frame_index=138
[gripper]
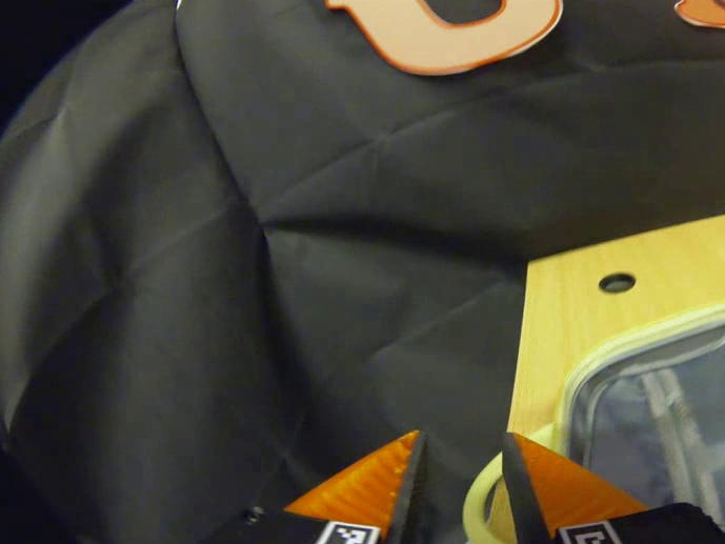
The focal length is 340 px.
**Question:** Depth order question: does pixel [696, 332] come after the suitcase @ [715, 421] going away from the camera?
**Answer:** yes

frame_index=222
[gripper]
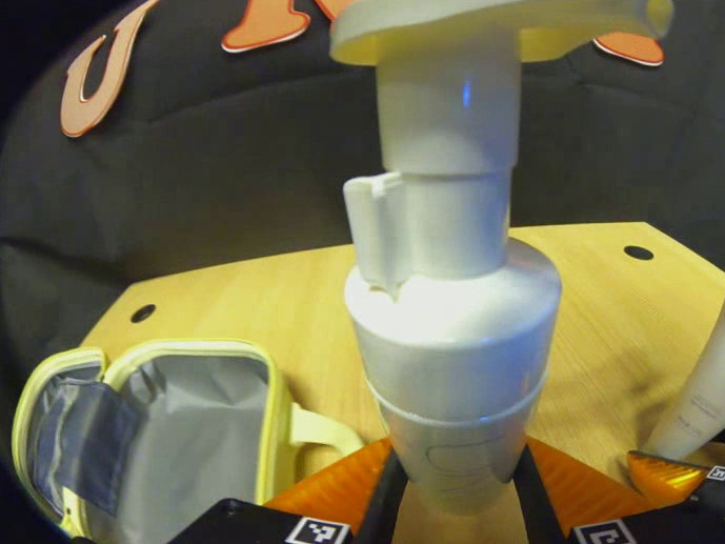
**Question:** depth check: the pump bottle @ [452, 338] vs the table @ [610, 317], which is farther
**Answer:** the table

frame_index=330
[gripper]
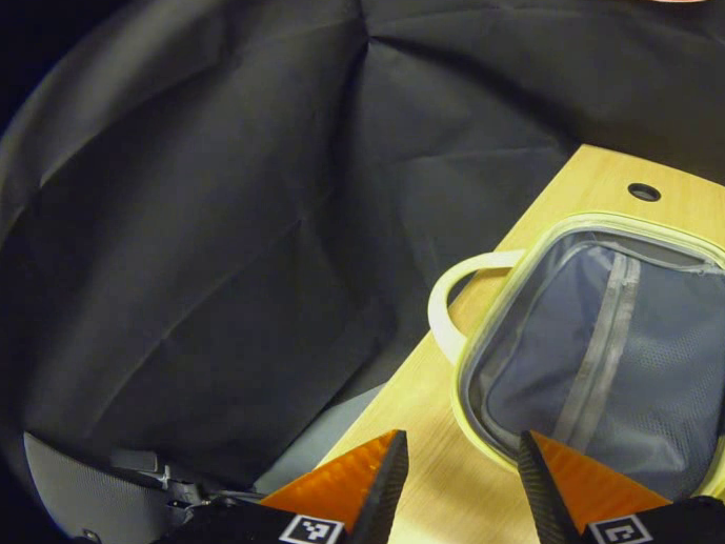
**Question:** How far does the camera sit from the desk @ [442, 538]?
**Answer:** 7.0 inches

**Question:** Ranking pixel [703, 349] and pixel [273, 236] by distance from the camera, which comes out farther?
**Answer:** pixel [273, 236]

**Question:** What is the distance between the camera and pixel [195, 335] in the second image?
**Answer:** 17.5 inches

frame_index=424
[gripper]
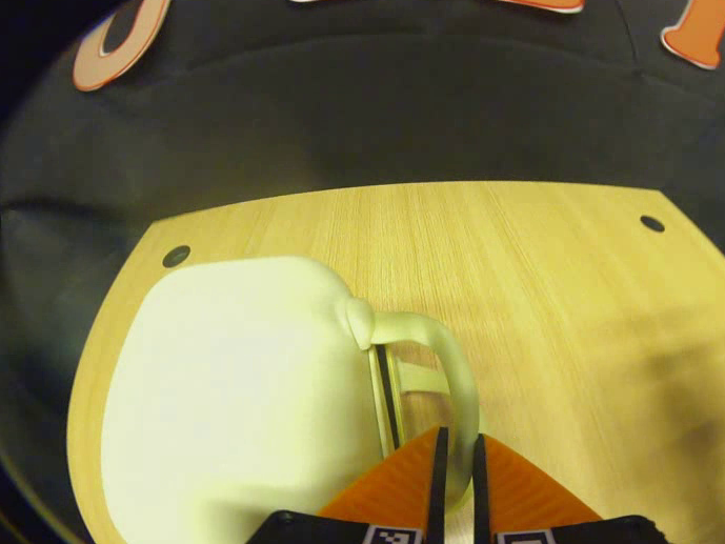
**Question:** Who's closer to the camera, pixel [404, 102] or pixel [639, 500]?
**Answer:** pixel [639, 500]

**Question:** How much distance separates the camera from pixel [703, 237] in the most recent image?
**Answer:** 13.9 inches

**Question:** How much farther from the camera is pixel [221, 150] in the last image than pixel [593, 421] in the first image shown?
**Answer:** 10.5 inches

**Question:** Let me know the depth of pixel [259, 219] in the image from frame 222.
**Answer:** 22.0 inches

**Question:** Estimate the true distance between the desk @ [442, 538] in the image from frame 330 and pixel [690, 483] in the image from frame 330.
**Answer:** 7.8 inches

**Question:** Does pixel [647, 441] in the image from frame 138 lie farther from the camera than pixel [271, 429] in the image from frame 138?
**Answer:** no

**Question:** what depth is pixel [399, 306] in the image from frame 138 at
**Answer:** 24.8 inches

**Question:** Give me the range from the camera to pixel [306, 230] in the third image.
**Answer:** 27.5 inches

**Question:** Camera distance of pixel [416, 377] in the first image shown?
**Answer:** 25.2 inches

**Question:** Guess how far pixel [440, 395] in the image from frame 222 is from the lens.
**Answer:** 2.8 inches

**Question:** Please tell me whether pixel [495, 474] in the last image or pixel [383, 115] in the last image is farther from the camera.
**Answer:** pixel [383, 115] in the last image

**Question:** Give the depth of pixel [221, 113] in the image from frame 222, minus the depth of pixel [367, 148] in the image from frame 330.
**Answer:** -9.3 inches

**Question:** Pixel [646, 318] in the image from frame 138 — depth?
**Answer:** 11.5 inches

